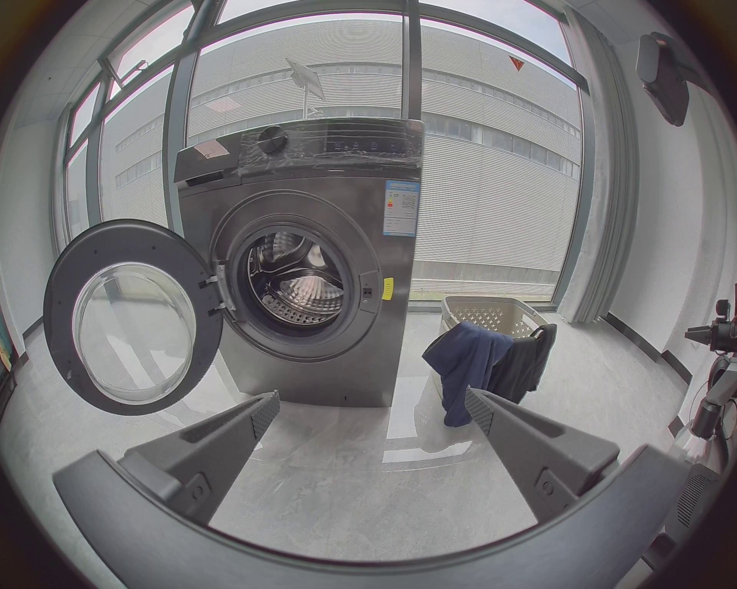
The estimated depth of the basket at (492, 314) from the camera is 75.8 centimeters.
Looking at the spot at (423, 266) and the spot at (198, 311), the camera sits closer to the spot at (198, 311).
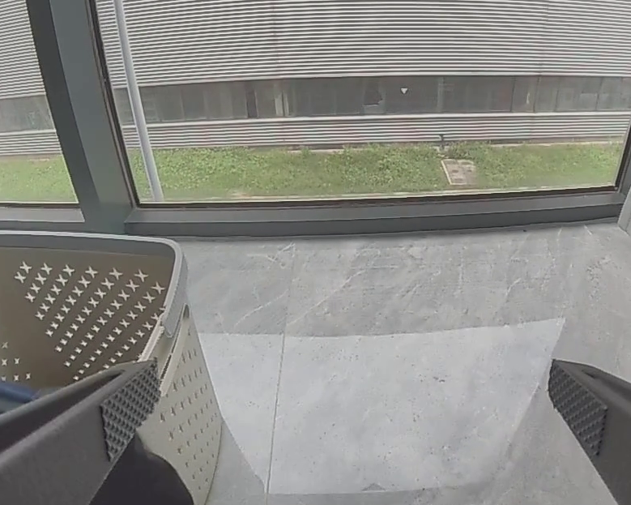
The estimated depth of the beige perforated laundry basket at (49, 310) from the camera is 62.1 centimeters.
Looking at the spot at (316, 400) and the spot at (38, 220), the camera sits closer to the spot at (316, 400).
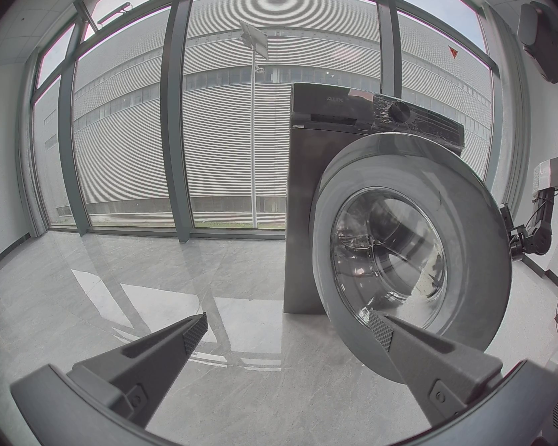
The estimated depth of the machine at (311, 173) from the camera is 45.5 centimeters.
Looking at the spot at (168, 262) and the spot at (265, 318), the camera sits closer to the spot at (265, 318).
